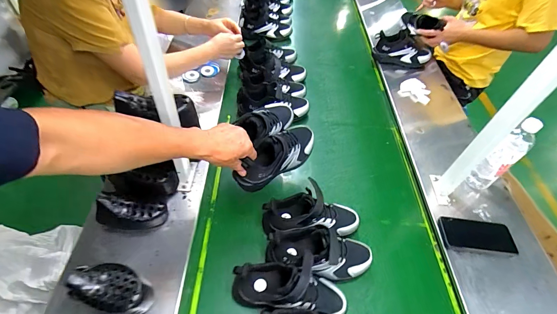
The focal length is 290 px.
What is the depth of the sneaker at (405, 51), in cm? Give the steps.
Edges: (372, 47), (431, 58)
True size parallel to the image plane ~ 22.8 cm
Size in pixels = sqrt((431 - 372)**2 + (58 - 47)**2) = 60 px
Depth = focal length * true size / size in pixels = 290 * 22.8 / 60 = 110.2 cm
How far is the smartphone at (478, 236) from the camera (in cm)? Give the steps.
Edges: (440, 231), (513, 240)
True size parallel to the image plane ~ 17.3 cm
Size in pixels = sqrt((513 - 440)**2 + (240 - 231)**2) = 74 px
Depth = focal length * true size / size in pixels = 290 * 17.3 / 74 = 67.8 cm
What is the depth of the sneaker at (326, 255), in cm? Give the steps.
Edges: (267, 235), (370, 265)
True size parallel to the image plane ~ 22.3 cm
Size in pixels = sqrt((370 - 267)**2 + (265 - 235)**2) = 107 px
Depth = focal length * true size / size in pixels = 290 * 22.3 / 107 = 60.4 cm
